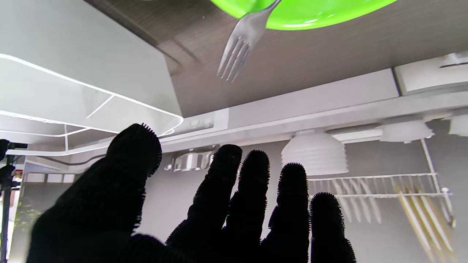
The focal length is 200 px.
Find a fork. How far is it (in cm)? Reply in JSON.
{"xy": [239, 44], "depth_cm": 16.3}
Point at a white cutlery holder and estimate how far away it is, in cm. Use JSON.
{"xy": [87, 62], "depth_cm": 13.9}
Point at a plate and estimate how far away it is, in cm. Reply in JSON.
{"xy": [310, 16], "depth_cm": 15.5}
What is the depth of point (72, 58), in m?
0.13
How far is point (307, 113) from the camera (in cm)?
38.5
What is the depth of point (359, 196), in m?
0.30
